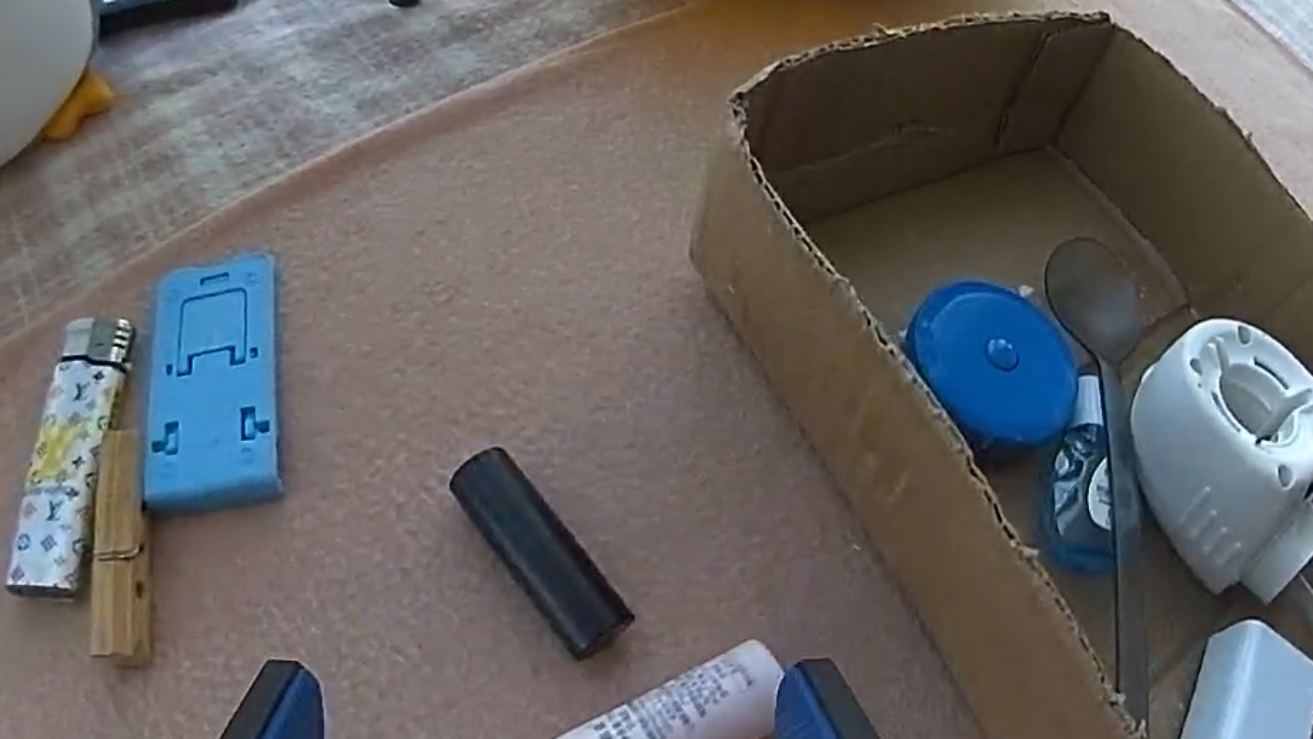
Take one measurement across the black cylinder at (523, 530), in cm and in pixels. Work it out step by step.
Actual size: about 5.3 cm
Endpoints: (469, 458), (608, 643)
Apparent size = sqrt((608 - 469)^2 + (643 - 458)^2) = 231 px
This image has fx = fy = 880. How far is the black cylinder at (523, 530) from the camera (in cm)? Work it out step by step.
Depth = focal length * actual size / apparent size = 880 * 5.3 / 231 = 20.2 cm
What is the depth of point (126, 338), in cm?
22.7
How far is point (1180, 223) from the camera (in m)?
0.229
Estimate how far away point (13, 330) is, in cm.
24.1
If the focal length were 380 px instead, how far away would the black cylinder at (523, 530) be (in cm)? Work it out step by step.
Depth = focal length * actual size / apparent size = 380 * 5.3 / 231 = 8.7 cm
